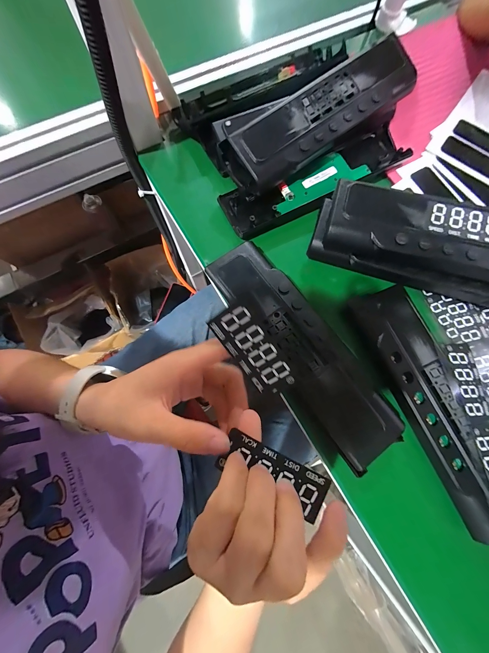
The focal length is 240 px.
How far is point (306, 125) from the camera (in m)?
0.266
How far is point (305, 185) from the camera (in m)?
0.296
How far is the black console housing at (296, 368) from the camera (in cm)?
25.4
